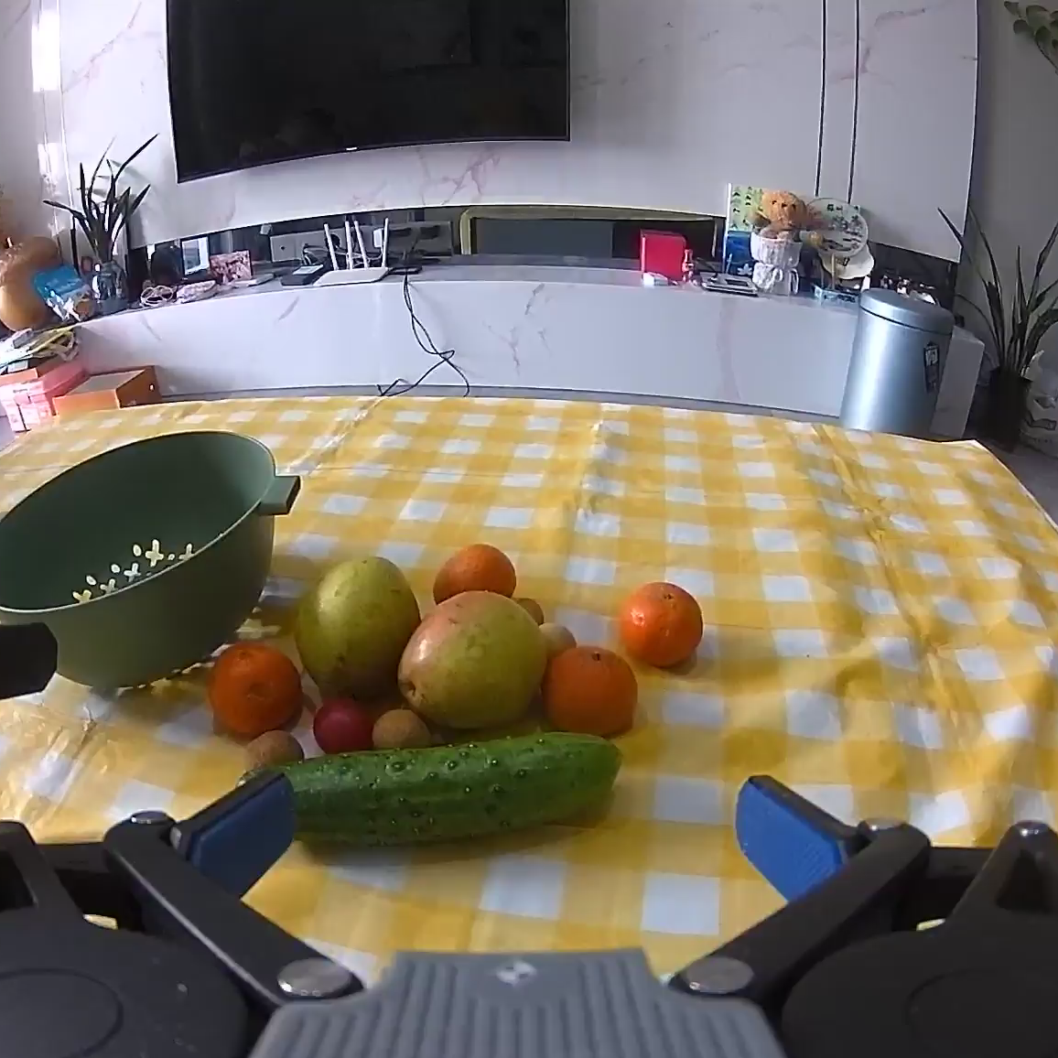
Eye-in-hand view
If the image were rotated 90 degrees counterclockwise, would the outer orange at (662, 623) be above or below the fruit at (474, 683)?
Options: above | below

above

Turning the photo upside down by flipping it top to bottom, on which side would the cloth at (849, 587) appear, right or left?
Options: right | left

right

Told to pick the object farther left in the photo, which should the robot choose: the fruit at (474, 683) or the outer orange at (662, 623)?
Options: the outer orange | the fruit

the fruit

